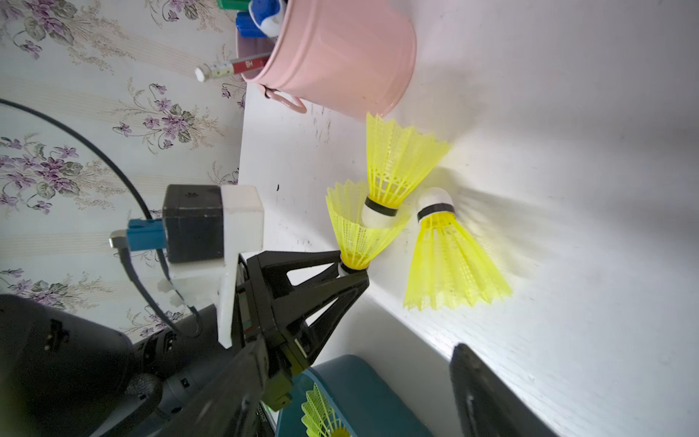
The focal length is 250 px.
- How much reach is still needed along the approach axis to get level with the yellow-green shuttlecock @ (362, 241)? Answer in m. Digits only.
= 0.098
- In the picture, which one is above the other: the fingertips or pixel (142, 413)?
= the fingertips
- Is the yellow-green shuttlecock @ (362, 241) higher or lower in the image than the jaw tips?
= higher
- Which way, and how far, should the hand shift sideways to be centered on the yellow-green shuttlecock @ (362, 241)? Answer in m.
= right: 0.008
